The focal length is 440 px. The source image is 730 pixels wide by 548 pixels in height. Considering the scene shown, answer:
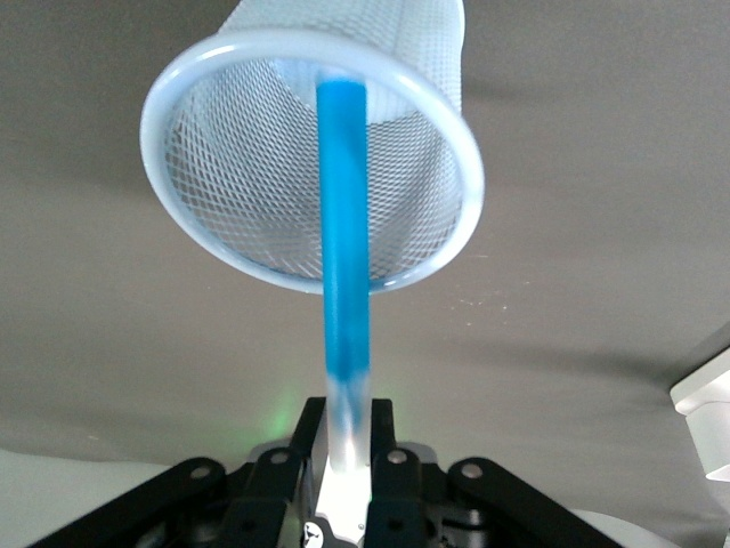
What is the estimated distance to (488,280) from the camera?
300 millimetres

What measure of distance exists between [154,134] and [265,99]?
0.06 meters

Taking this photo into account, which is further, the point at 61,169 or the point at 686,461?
the point at 686,461

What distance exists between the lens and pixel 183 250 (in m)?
0.30

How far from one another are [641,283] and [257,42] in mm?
292

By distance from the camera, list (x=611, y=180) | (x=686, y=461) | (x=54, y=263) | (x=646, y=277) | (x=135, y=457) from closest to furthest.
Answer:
(x=611, y=180)
(x=646, y=277)
(x=54, y=263)
(x=686, y=461)
(x=135, y=457)

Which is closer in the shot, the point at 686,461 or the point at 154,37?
the point at 154,37

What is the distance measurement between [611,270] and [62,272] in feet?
1.29

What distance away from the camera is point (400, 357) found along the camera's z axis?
0.40m

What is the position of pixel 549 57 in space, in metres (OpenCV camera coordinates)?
(0.075, -0.090, 0.181)

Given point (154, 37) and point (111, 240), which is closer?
point (154, 37)

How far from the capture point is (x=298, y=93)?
16.2cm

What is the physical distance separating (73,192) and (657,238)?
0.35 m

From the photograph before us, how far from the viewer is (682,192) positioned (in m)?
0.23

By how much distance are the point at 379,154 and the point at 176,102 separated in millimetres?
74

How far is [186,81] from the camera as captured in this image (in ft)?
0.31

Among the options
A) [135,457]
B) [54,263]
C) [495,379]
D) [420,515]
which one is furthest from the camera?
[135,457]

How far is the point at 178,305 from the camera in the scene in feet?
1.18

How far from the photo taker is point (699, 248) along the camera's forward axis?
26.0 centimetres

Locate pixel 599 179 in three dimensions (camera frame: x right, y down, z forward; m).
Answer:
(0.120, -0.050, 0.227)

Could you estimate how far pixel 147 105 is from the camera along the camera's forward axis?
99mm

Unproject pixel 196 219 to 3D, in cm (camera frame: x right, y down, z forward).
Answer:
(-5.0, -1.6, 12.9)

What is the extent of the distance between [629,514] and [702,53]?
2.890 feet
